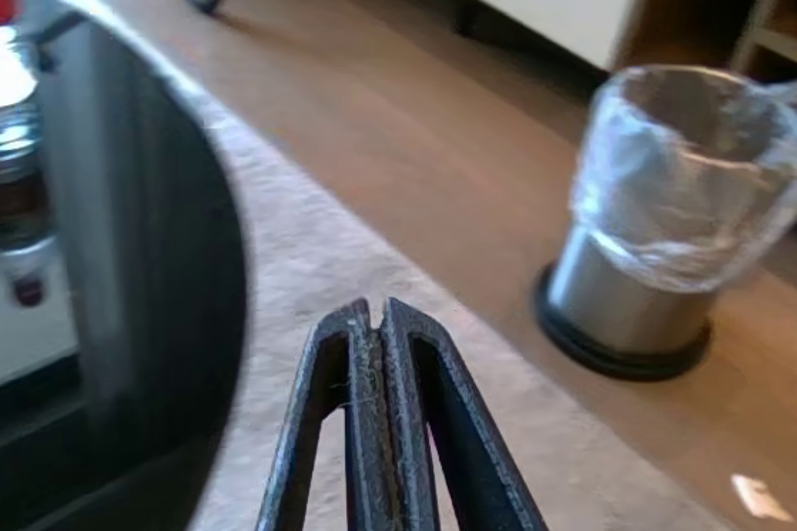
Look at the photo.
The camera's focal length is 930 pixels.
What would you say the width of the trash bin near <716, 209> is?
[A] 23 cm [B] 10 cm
[A] 23 cm
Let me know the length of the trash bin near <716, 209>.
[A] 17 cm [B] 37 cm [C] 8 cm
[B] 37 cm
